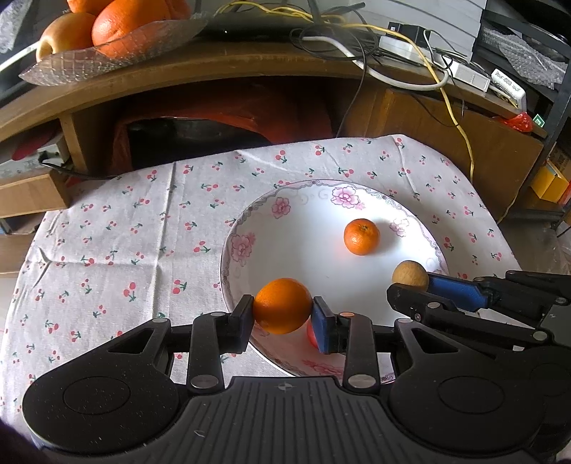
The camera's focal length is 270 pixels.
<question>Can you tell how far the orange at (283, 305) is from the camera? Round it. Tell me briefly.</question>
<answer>Maybe 6 inches.</answer>
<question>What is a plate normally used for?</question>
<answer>Serving or holding food</answer>
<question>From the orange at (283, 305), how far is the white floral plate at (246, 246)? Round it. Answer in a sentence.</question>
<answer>I'd say 3 inches.</answer>
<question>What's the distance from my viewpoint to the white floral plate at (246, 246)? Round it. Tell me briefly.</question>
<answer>8 inches.</answer>
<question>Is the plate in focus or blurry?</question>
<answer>In focus</answer>
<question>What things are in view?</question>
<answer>A black gripper, a floral plate, small round orange and red objects, a patterned tablecloth, a wooden shelf, a glass dish of fruit, and several cables.</answer>
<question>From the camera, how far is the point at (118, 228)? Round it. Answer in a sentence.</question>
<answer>The depth is 9 inches.</answer>
